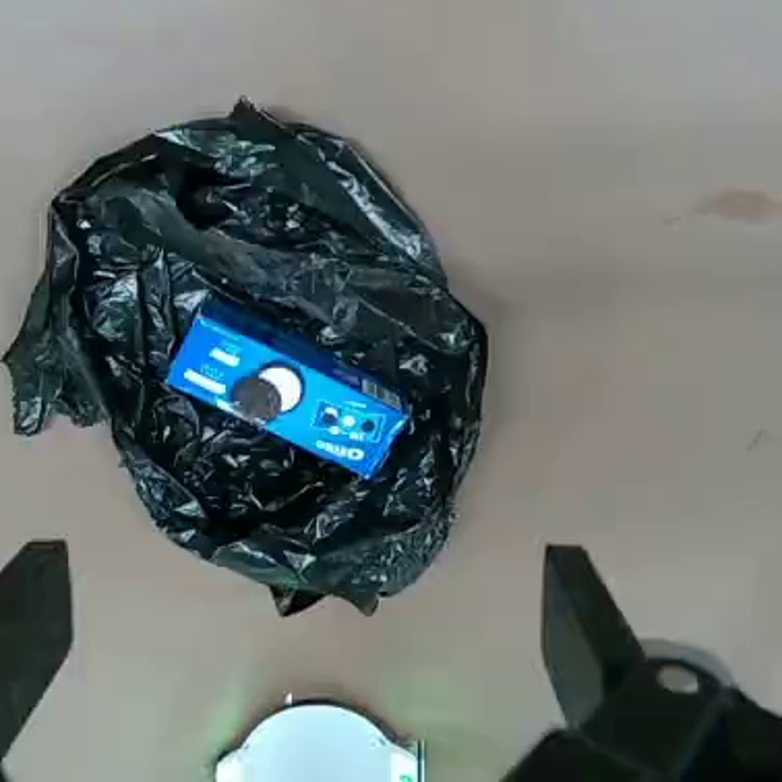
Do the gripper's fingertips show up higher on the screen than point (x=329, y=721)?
yes
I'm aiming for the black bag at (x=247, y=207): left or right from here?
left
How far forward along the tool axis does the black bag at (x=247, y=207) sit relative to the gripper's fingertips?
38.3 cm
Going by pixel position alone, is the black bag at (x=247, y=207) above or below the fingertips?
above
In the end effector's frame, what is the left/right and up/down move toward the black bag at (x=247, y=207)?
left by 6.8 cm; up by 6.1 cm
